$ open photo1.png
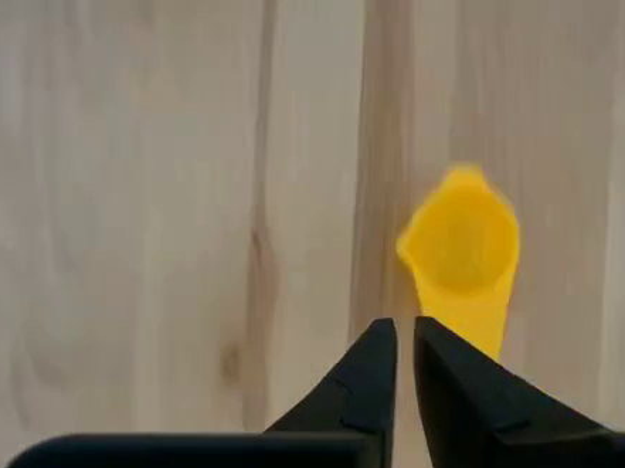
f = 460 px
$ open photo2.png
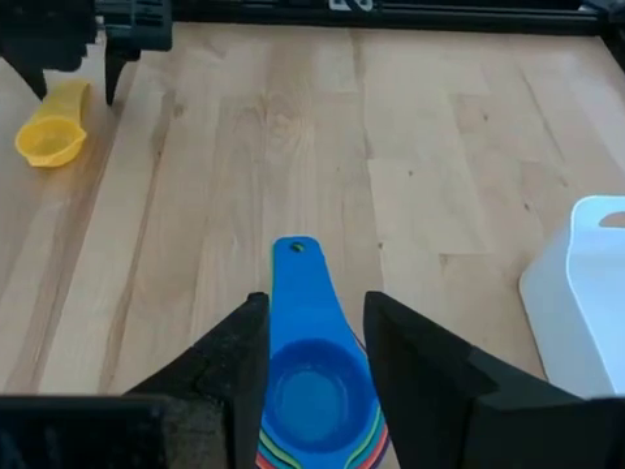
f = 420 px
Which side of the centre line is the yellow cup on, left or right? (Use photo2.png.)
left
